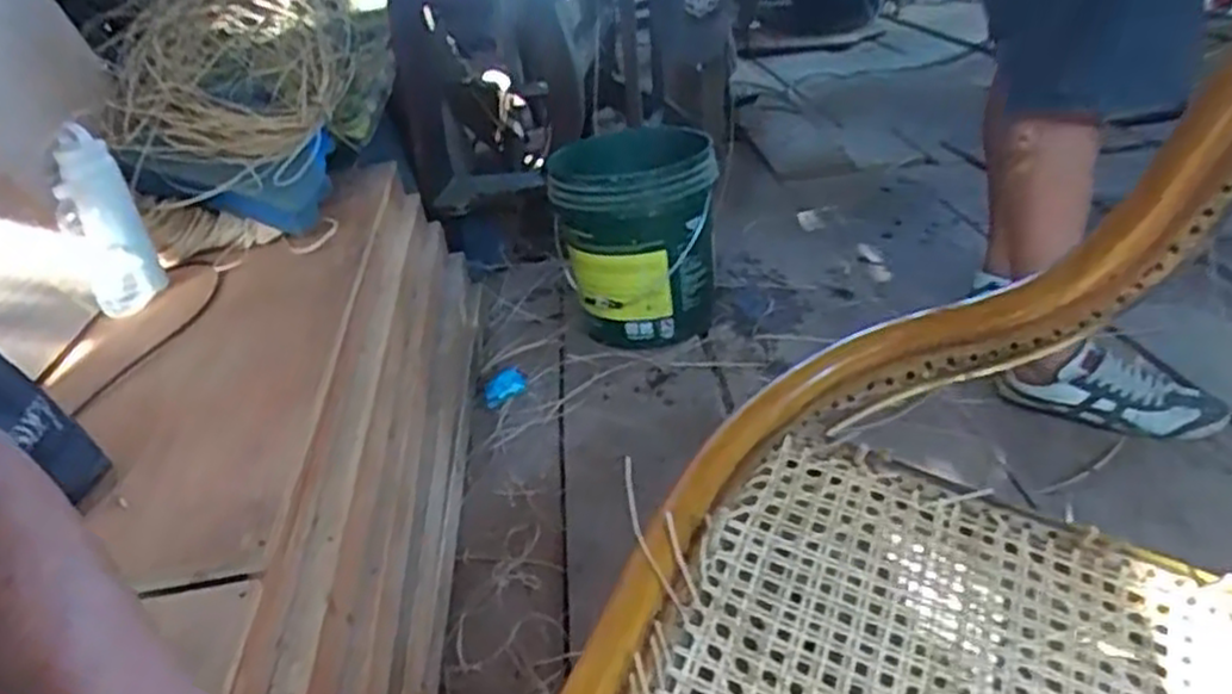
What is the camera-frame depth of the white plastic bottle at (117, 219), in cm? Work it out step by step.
Edges: (59, 130), (143, 308)
Physical size parallel to the image plane ≈ 27.4 cm
Size in pixels = √((143 - 59)² + (308 - 130)²) = 197 px
Focal length ≈ 870 px
Depth = focal length × physical size / size in pixels = 870 × 27.4 / 197 = 121.0 cm
